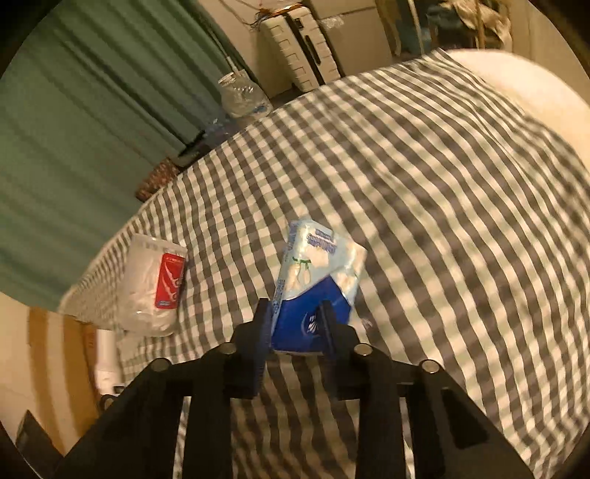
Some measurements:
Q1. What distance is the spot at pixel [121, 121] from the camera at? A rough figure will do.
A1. 42in

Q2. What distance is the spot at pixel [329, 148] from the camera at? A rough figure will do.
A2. 7in

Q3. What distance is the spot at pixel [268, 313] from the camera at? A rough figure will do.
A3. 4in

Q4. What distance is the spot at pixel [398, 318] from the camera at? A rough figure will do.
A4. 5in

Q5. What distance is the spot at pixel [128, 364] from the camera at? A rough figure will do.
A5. 8in

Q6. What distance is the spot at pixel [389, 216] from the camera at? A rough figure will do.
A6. 6in

